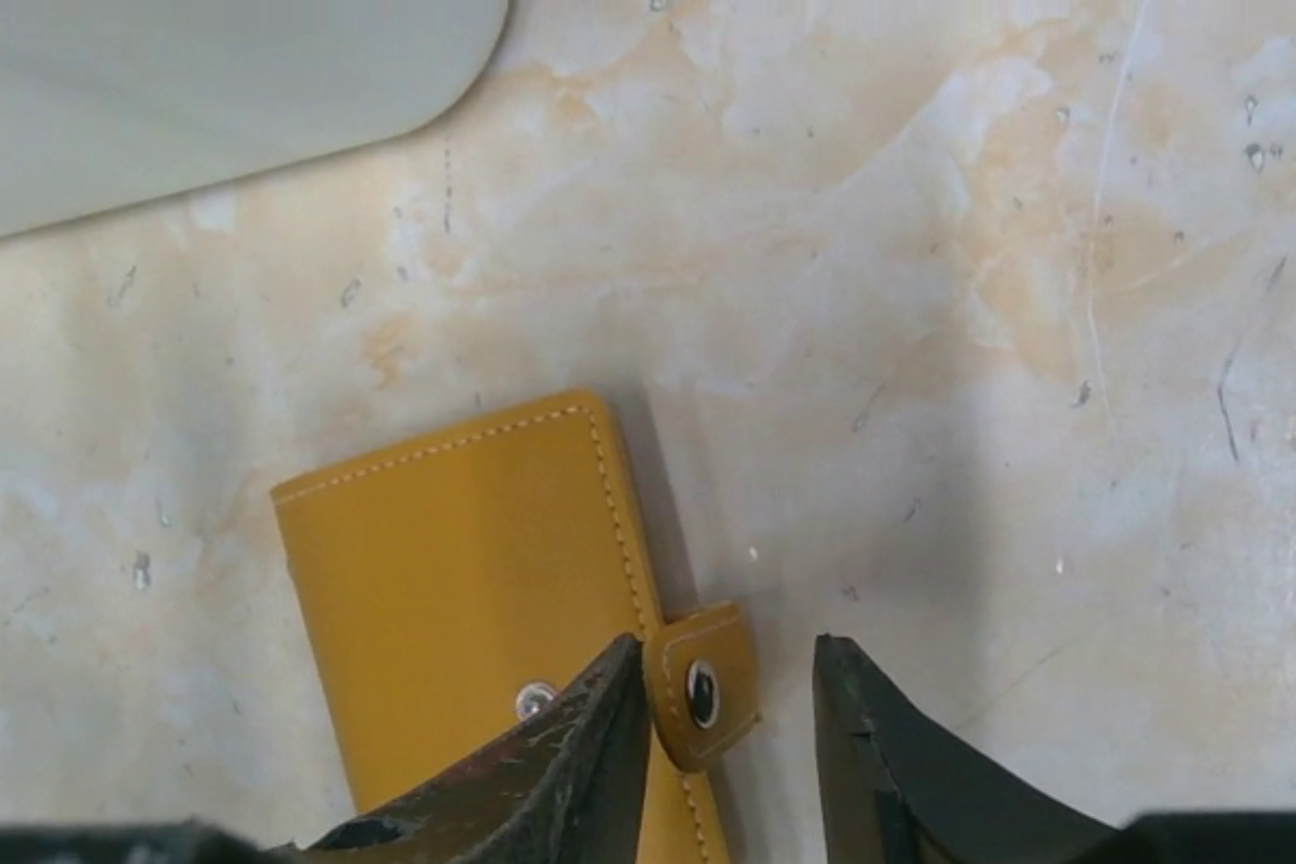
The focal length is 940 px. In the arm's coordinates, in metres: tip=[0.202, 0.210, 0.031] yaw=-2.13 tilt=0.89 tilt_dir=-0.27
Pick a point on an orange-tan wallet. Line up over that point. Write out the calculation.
Orange-tan wallet: pixel (471, 571)
Spot straight below the gripper: (774, 635)
Error right in the image ≈ -0.054 m
Error up in the image ≈ 0.011 m
Image right, in the arm's axes = (cos(yaw), sin(yaw)) = (cos(-2.13), sin(-2.13)) = (-0.531, -0.848)
Image up, in the arm's axes = (-sin(yaw), cos(yaw)) = (0.848, -0.531)
Move = error right * image right + error up * image up = -0.054 * (-0.531, -0.848) + 0.011 * (0.848, -0.531) = (0.038, 0.040) m
New position = tip + move = (0.202, 0.210) + (0.038, 0.040) = (0.240, 0.250) m
Distance to move = sqrt(0.038^2 + 0.040^2) = 0.055 m
Lined up already (within 0.02 m)? 0.055 >= 0.02, so no
